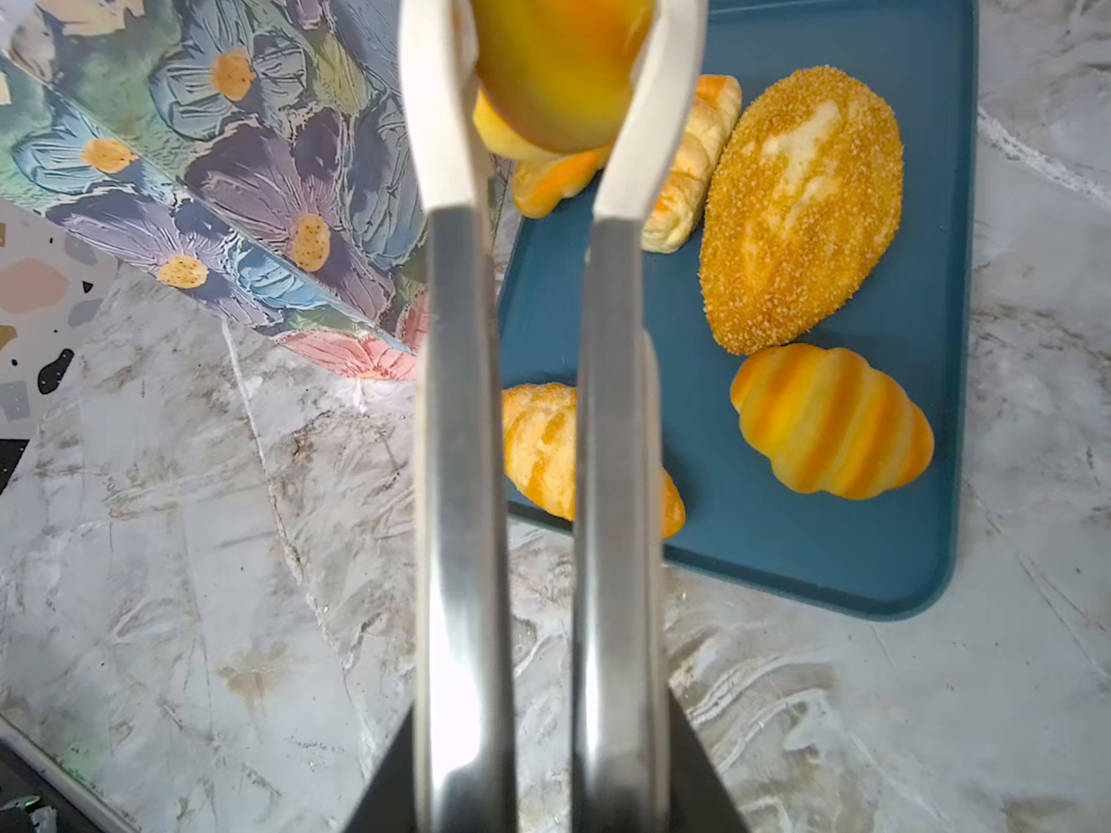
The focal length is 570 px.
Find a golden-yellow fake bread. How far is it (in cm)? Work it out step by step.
Location: (805, 198)
Endpoints: (729, 351), (863, 84)
Apparent size = sqrt((863 - 729)^2 + (351 - 84)^2) = 299 px
True size: about 15.8 cm
Distance from the camera = focal length * true size / apparent size = 570 * 15.8 / 299 = 30.1 cm
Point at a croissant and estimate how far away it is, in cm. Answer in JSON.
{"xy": [833, 421], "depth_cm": 25.6}
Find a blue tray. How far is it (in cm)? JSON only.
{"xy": [861, 557], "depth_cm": 27.6}
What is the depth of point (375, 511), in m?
0.387
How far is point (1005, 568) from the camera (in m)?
0.259
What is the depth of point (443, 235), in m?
0.066
